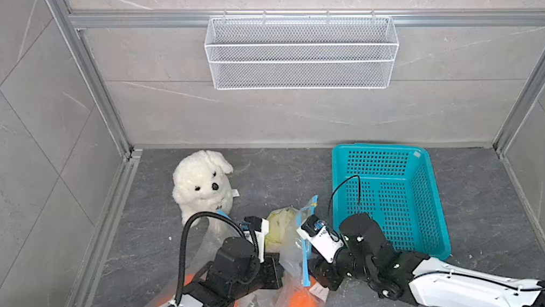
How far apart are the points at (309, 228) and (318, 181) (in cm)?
41.3
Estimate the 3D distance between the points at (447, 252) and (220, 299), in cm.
52.4
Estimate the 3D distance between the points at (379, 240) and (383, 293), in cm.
8.7
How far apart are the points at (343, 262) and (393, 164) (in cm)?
46.6
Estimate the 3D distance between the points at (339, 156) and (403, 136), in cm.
29.0
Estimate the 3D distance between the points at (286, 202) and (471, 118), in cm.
62.2
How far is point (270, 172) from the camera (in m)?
1.173
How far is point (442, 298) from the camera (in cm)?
57.7
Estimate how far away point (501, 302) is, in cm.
49.7
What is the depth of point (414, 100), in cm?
113.3
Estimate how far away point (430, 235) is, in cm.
96.5
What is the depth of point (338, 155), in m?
1.076
